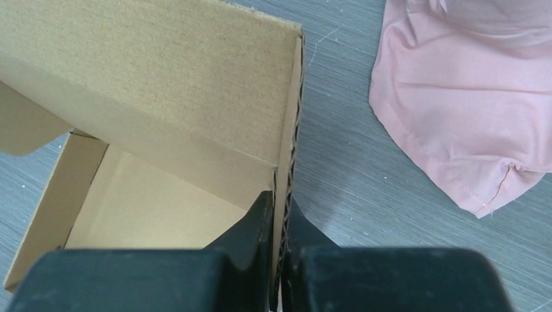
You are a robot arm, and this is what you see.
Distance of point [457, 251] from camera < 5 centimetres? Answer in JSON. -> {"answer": true}
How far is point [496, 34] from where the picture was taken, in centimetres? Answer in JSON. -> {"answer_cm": 26.0}
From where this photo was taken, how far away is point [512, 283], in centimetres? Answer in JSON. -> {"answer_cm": 30.3}
